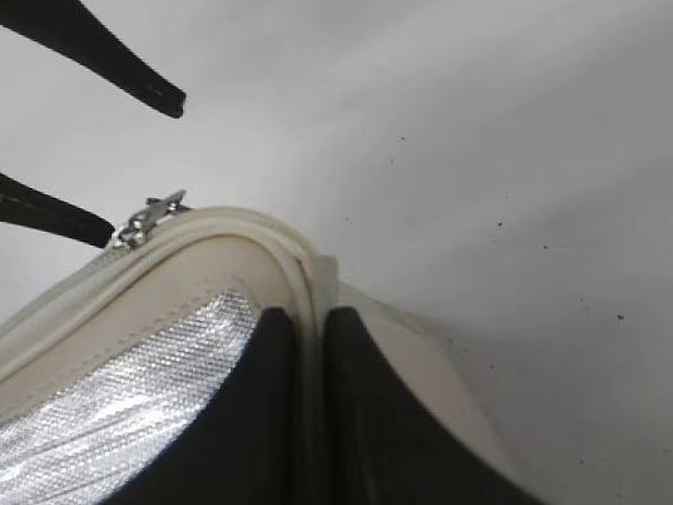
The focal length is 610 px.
is the camera less than 400mm away from pixel (x=436, y=105) Answer: Yes.
Using depth, how far is pixel (x=454, y=278) from pixel (x=433, y=233) in mm? Roughly is fine. Answer: About 18mm.
Distance between pixel (x=456, y=87) and pixel (x=436, y=105) please
Answer in mm. Roughly is fine. Answer: About 10mm.
Compared with pixel (x=454, y=278), is pixel (x=251, y=64) closer to the camera? Answer: No.
Is it pixel (x=456, y=87) or pixel (x=634, y=223) that's farther from the camera? Answer: Pixel (x=456, y=87).
